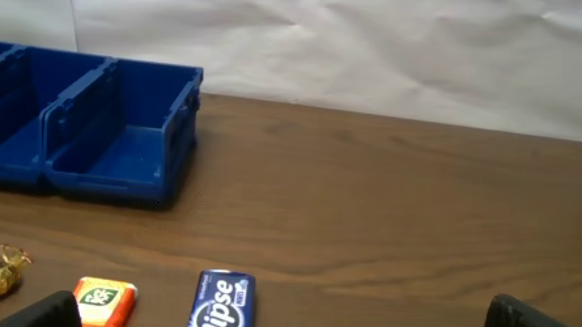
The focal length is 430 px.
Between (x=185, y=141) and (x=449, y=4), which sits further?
(x=449, y=4)

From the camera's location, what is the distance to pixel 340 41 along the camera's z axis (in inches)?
22.07

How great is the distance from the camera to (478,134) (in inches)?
24.49

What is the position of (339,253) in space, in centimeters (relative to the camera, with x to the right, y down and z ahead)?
(4.1, 7.6, 36.2)

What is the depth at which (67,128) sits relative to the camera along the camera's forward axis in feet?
1.18

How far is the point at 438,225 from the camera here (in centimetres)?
41.6

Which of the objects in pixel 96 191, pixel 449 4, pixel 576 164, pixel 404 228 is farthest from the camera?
pixel 576 164

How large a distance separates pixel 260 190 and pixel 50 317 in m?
0.35

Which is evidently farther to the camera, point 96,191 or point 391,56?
point 391,56

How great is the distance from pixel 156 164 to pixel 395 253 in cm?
24.7

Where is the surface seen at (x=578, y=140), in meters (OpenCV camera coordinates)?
(0.436, -0.035, 0.651)

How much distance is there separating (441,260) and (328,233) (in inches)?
3.92

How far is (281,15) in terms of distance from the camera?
0.54 metres

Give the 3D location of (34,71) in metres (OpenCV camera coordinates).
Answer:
(-0.279, -0.100, 0.459)

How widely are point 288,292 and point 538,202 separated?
32.8 centimetres

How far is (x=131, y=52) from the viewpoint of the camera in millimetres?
573

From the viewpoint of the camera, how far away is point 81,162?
1.278ft

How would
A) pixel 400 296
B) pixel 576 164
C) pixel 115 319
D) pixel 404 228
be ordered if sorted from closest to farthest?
pixel 115 319
pixel 400 296
pixel 404 228
pixel 576 164

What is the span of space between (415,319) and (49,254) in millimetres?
275

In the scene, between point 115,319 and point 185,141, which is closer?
point 115,319

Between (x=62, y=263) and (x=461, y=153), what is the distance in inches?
18.51

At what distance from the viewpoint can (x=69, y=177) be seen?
13.67 inches

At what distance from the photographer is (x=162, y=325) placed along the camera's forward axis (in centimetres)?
27.8
